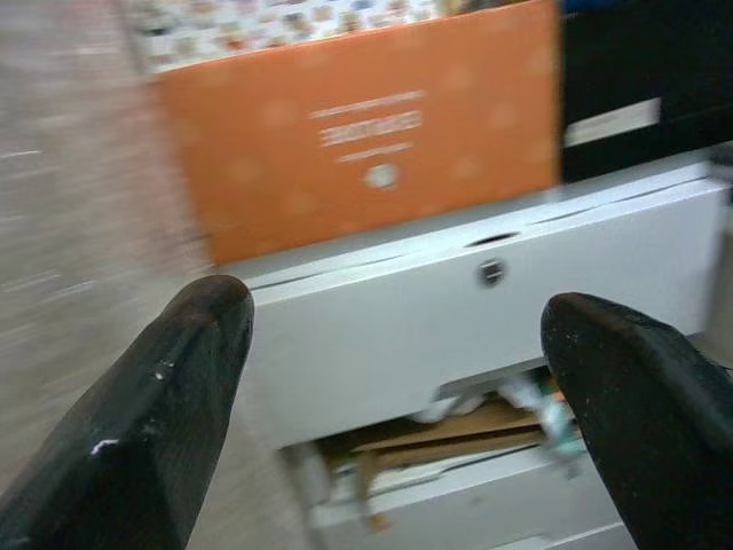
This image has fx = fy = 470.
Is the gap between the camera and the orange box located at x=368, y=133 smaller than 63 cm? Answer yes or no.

yes

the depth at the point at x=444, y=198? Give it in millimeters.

361 mm

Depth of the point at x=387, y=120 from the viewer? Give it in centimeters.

32.4 cm

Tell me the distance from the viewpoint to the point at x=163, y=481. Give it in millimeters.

62 mm

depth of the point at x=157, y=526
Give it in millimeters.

62 mm

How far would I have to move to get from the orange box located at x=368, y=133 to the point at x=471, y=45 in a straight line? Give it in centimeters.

9.0 cm

